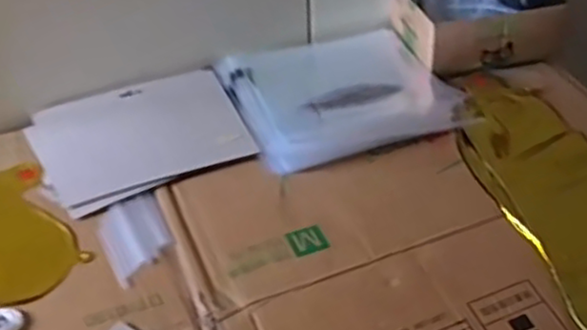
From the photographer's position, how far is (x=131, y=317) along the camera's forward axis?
1.971ft

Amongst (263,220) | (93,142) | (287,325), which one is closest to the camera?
(287,325)

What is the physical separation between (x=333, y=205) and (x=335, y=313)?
129 millimetres

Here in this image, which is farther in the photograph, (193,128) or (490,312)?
(193,128)

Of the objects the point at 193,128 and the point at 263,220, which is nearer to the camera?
the point at 263,220

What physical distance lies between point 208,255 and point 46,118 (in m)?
0.29

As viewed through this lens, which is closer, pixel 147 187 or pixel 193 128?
pixel 147 187

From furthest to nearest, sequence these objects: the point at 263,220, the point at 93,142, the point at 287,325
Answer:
the point at 93,142
the point at 263,220
the point at 287,325

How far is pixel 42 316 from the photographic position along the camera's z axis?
60.6 centimetres

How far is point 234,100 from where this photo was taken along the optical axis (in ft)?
2.67

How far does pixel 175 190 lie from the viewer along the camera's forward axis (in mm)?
719

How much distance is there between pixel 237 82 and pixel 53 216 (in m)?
0.26

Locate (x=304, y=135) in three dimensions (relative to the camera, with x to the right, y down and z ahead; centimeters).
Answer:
(1.3, -3.0, 75.4)

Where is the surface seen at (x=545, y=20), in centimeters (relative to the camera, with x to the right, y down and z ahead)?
(31.2, -17.9, 85.0)

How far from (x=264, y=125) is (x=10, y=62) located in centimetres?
26.9

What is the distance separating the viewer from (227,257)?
25.56 inches

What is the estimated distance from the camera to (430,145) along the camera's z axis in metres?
0.76

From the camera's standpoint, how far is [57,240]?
679 mm

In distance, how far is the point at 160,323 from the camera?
1.951 ft

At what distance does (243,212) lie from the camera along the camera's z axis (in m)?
0.69

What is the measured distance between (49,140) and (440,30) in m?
0.46

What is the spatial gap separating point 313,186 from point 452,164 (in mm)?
153

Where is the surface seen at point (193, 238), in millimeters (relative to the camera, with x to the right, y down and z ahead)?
(-93, 71, 668)
